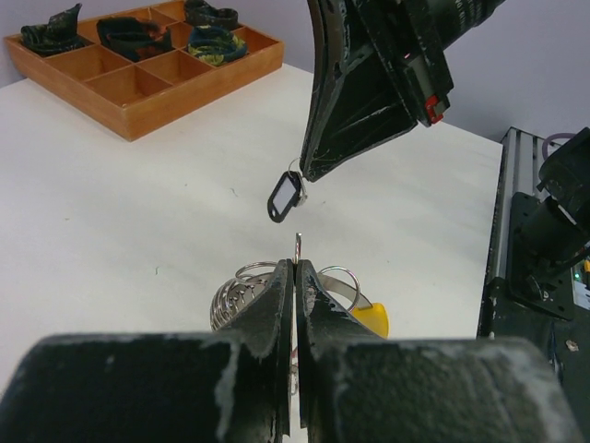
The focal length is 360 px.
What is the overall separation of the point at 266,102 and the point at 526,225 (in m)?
0.417

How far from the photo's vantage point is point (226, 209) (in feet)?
1.369

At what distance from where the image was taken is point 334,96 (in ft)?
0.667

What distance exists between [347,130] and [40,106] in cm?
48.7

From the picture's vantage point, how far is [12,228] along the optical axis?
35.5 cm

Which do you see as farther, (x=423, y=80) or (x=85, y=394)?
(x=423, y=80)

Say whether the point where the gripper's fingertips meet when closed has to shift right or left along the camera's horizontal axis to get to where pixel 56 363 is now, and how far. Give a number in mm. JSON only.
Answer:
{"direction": "left", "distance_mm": 20}

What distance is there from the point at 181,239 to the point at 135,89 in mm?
295

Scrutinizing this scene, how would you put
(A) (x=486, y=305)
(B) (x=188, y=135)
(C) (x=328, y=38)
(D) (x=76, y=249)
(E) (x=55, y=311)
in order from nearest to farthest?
(C) (x=328, y=38) → (E) (x=55, y=311) → (D) (x=76, y=249) → (A) (x=486, y=305) → (B) (x=188, y=135)

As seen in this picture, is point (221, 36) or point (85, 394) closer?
point (85, 394)

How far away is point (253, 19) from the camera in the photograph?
0.722 metres

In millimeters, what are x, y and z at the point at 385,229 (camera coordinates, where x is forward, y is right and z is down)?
(436, 103, 10)

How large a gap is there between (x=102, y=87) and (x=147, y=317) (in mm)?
348

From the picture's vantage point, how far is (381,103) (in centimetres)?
21.8

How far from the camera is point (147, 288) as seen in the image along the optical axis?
0.334m

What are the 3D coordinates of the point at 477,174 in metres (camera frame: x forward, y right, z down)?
(0.545, 0.270, -0.070)

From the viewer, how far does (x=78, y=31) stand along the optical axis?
0.569 meters

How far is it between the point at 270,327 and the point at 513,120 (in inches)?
28.40

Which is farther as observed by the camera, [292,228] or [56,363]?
[292,228]

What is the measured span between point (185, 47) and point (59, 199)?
0.325 meters

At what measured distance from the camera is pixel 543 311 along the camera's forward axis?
37.7 cm

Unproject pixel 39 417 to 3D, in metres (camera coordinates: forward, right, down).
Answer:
(0.029, -0.021, 0.016)

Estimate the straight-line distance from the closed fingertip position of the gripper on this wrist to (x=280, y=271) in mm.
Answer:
22

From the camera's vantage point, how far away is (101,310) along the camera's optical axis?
31.3 cm

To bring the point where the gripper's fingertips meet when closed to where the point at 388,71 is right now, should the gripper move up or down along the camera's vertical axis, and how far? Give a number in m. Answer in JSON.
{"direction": "up", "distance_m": 0.100}

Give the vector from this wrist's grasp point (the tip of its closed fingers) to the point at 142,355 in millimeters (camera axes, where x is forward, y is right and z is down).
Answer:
(-117, -12, -7)

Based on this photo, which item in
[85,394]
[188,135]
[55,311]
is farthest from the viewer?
[188,135]
